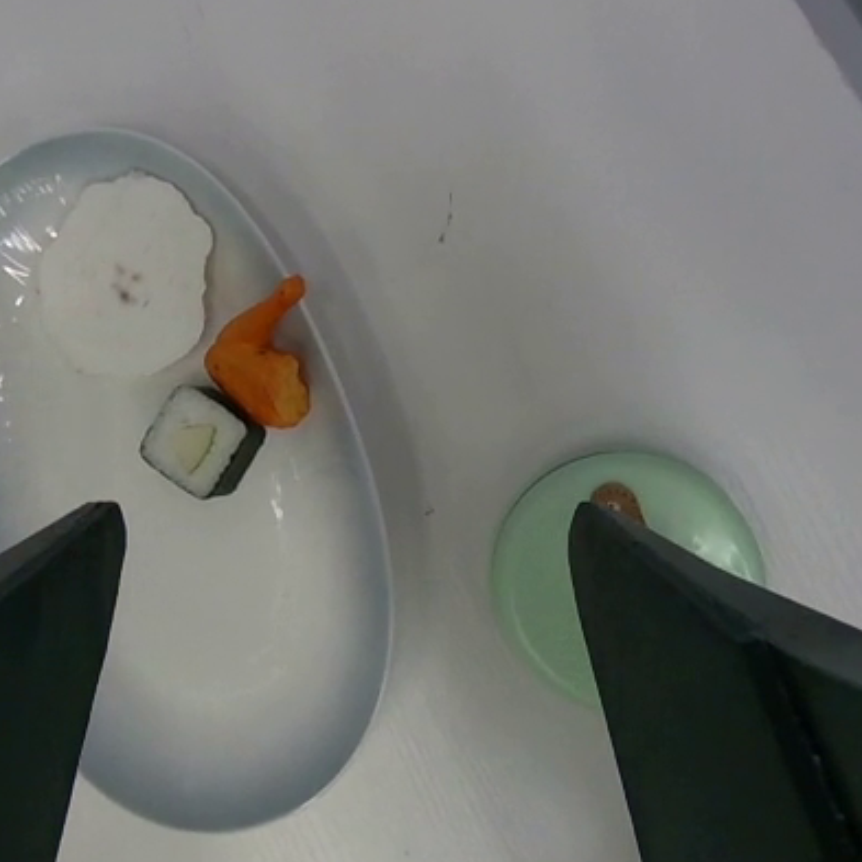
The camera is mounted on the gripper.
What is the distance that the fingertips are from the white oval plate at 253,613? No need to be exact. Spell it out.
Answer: Twenty-five centimetres.
